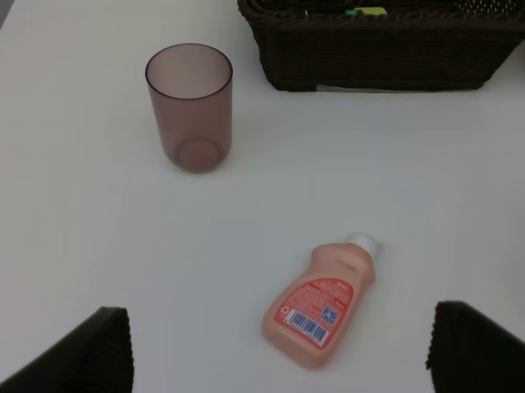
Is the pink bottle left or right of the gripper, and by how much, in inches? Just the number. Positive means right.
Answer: 1.0
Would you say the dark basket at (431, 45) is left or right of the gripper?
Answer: right
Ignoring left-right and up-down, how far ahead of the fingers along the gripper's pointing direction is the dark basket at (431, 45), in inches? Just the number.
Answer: 15.4
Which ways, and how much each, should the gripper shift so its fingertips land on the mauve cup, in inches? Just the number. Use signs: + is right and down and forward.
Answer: [-2.7, -0.2, 13.5]
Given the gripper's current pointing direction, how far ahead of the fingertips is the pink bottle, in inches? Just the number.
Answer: 7.5
